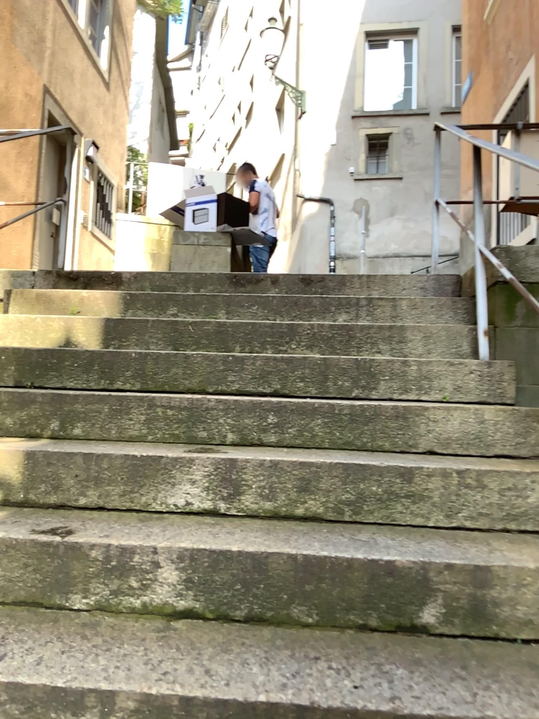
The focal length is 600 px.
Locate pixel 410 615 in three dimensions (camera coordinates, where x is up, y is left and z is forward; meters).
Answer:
(-0.57, -0.31, 1.33)

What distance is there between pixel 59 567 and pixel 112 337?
136 centimetres

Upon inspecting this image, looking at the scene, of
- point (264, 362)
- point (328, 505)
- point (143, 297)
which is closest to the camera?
point (328, 505)

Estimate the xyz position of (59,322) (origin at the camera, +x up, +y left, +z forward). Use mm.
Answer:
(159, 976, 2748)

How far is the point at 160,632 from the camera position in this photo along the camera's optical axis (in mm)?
1277

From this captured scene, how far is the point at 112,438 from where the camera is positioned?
197 centimetres

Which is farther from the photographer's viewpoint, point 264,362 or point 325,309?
point 325,309

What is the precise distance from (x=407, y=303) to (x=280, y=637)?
193 centimetres

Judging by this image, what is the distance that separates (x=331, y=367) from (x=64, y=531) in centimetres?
125

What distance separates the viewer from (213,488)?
1.69 meters

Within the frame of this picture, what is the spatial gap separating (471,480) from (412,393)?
60 centimetres

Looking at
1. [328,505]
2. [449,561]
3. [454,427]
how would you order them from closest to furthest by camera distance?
[449,561] → [328,505] → [454,427]

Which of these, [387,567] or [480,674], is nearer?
[480,674]

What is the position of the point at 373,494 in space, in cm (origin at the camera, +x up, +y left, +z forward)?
(-38, -29, 166)

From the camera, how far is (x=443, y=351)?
2.47 metres

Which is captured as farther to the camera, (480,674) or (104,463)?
(104,463)

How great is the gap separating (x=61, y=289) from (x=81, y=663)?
2379 millimetres

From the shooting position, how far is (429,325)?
2.67 metres

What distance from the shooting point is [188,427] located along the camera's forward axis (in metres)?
2.02

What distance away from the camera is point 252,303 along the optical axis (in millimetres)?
2947

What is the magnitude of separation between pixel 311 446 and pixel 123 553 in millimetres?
749

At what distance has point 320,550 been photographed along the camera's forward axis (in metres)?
1.36

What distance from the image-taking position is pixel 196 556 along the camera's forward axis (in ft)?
4.51
